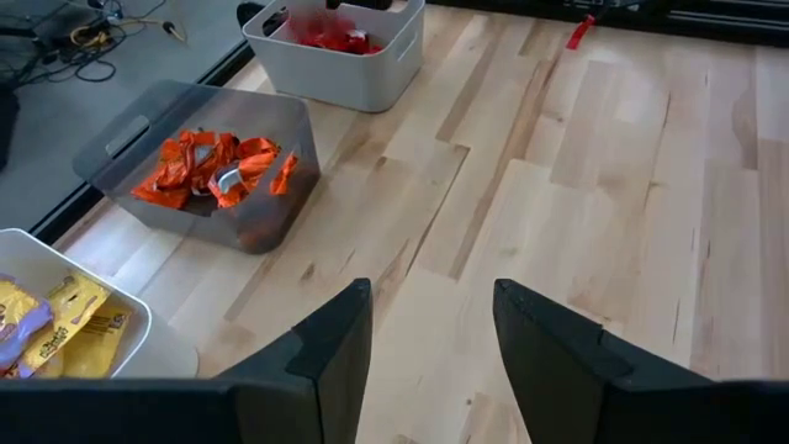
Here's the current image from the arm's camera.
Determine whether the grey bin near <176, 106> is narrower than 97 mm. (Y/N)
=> N.
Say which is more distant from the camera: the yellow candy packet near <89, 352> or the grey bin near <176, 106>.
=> The grey bin.
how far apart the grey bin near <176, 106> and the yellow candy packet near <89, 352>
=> Around 263 mm.
